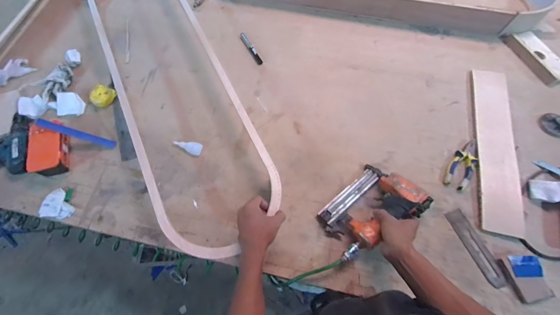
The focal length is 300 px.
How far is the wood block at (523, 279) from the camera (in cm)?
66.6
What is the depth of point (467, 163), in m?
0.795
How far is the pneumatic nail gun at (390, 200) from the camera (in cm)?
71.8
